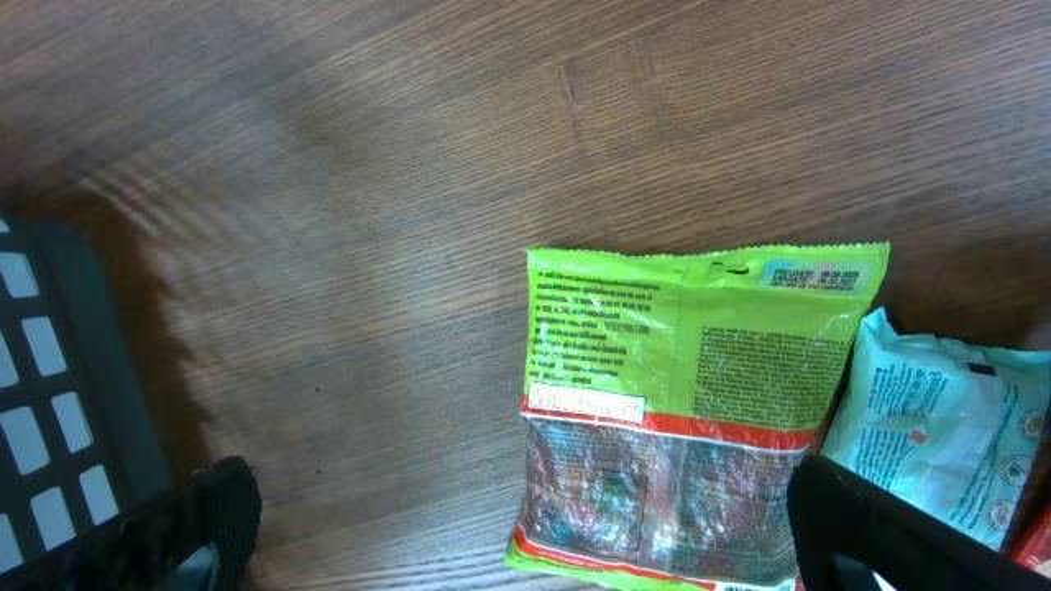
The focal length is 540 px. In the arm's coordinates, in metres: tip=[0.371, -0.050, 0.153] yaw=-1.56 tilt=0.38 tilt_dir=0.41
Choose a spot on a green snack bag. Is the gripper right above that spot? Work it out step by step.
Green snack bag: pixel (692, 345)
Spot straight below the gripper: (574, 344)
Gap right in the image ≈ 0.049 m
Gap up in the image ≈ 0.001 m
Image right, in the arm's axes = (cos(yaw), sin(yaw)) = (cos(-1.56), sin(-1.56)) = (0.011, -1.000)
Image up, in the arm's axes = (-sin(yaw), cos(yaw)) = (1.000, 0.011)
Move = gap right × image right + gap up × image up = 0.049 × (0.011, -1.000) + 0.001 × (1.000, 0.011) = (0.002, -0.049) m
Target = tip + move = (0.371, -0.050) + (0.002, -0.049) = (0.373, -0.099) m
Length of the move = √(0.002² + (-0.049)²) = 0.049 m
Lined up (within 0.02 m)? 0.049 ≥ 0.02, so no
